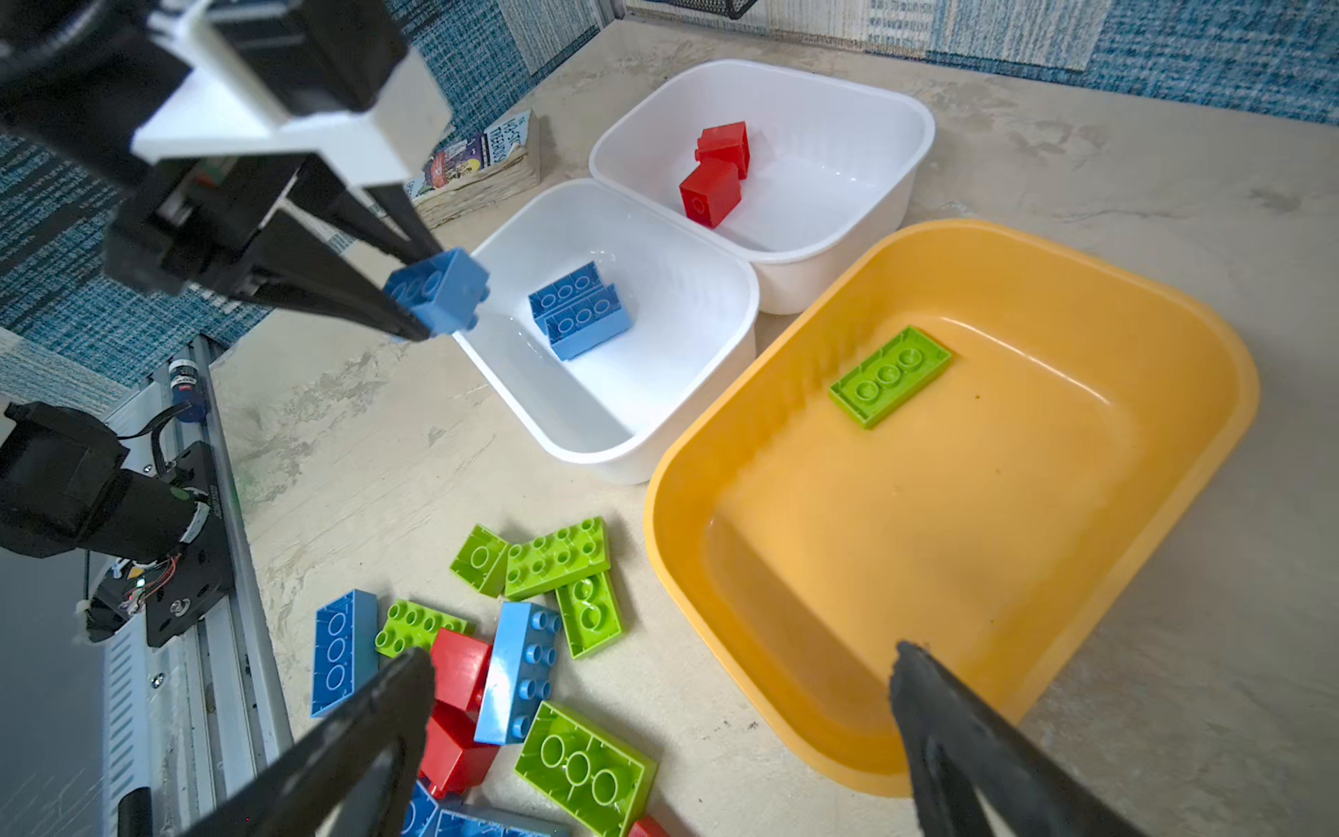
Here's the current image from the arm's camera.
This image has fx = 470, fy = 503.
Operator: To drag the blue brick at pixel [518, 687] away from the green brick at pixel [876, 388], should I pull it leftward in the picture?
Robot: Yes
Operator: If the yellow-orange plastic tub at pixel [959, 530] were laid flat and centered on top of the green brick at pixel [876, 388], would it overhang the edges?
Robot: Yes
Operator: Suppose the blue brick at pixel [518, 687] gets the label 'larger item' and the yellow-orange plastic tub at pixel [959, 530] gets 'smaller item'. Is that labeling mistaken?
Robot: Yes
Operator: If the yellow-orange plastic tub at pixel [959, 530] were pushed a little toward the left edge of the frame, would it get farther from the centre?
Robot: No
